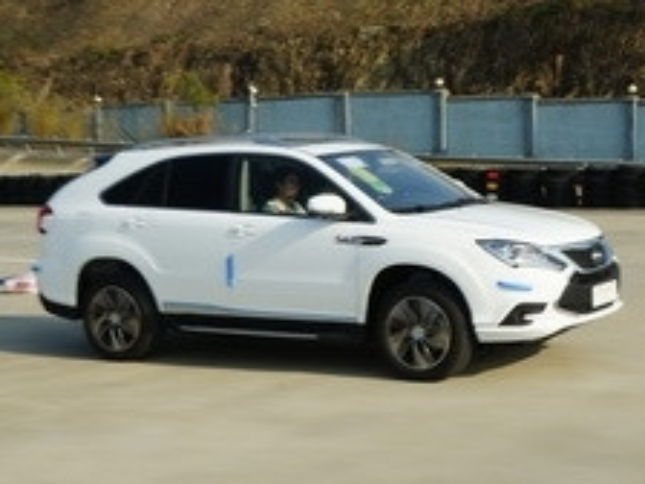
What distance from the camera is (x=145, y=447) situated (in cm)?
935

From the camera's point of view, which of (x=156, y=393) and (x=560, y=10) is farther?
(x=560, y=10)

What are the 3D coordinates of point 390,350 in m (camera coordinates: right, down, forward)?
(0.50, 0.80, 11.00)

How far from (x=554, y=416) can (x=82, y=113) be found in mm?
41771

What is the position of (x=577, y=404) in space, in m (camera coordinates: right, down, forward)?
(1.70, 1.08, 9.83)

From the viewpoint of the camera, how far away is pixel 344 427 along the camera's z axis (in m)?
9.60

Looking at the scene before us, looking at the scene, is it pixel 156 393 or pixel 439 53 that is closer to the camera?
pixel 156 393

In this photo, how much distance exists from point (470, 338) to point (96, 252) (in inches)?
135

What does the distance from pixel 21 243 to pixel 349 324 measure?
1435 cm

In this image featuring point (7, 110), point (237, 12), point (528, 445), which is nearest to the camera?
point (528, 445)

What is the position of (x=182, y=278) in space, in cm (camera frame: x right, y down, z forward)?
(-111, 29, 1198)

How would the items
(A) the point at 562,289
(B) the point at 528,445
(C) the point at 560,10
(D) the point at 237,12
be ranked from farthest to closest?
(D) the point at 237,12 → (C) the point at 560,10 → (A) the point at 562,289 → (B) the point at 528,445

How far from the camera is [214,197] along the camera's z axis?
12011mm

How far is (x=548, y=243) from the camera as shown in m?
10.6

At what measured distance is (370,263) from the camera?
11.0m

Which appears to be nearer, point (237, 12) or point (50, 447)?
point (50, 447)

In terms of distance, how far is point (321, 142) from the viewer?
12.1 m

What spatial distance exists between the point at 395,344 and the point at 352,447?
2046 millimetres

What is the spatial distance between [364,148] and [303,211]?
38.6 inches

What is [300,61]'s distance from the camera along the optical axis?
70065mm

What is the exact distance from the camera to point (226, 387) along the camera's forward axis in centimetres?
1118

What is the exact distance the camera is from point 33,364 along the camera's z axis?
12.7m

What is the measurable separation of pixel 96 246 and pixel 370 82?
54159 mm
